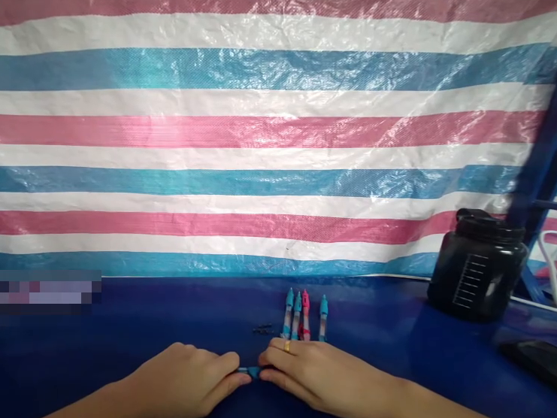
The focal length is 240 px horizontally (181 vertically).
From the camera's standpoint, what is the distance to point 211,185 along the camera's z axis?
47.9 cm

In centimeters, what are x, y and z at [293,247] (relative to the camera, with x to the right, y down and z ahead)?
(2.8, 11.1, 56.3)

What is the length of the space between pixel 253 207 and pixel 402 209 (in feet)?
0.971

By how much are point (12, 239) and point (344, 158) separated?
2.538 feet

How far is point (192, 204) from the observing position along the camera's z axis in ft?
1.645

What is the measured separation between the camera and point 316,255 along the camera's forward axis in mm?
564

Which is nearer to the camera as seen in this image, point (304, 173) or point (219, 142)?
point (219, 142)

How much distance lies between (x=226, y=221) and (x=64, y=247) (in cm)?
39.3

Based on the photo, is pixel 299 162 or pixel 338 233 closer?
pixel 299 162

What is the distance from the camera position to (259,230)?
554mm

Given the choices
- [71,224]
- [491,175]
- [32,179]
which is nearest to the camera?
[32,179]

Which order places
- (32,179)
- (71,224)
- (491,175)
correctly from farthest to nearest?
(491,175), (71,224), (32,179)

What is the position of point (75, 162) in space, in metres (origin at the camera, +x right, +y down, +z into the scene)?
(-0.416, -0.122, 0.413)

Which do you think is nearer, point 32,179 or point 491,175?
point 32,179

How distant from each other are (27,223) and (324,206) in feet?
2.208

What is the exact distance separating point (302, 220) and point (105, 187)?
17.45 inches

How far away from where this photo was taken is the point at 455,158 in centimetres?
51.2

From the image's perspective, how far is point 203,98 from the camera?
0.374 metres

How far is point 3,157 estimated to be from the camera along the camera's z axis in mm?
380

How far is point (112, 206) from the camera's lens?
0.482 meters

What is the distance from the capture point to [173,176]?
452 mm

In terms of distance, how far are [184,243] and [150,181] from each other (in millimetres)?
205

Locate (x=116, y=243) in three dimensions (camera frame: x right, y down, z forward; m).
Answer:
(-0.375, 0.112, 0.514)
